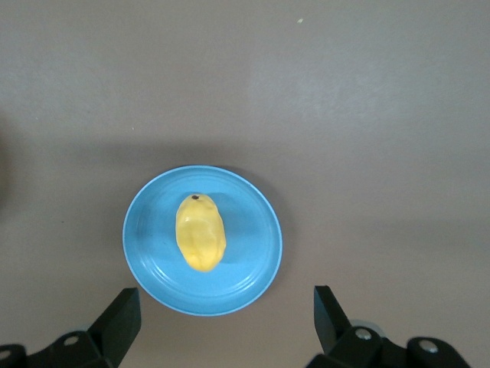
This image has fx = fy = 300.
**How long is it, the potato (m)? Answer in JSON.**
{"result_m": 0.090}

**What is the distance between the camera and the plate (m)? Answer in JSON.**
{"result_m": 0.372}

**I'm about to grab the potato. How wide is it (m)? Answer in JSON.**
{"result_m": 0.053}

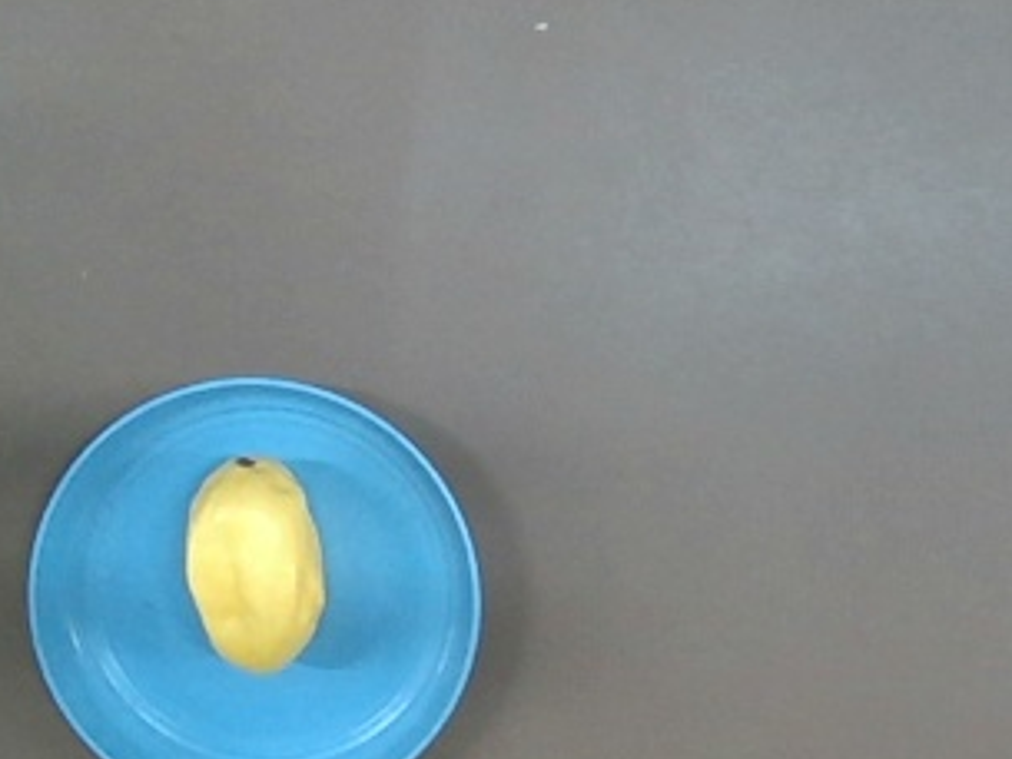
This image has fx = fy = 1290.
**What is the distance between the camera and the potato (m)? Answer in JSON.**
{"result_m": 0.521}

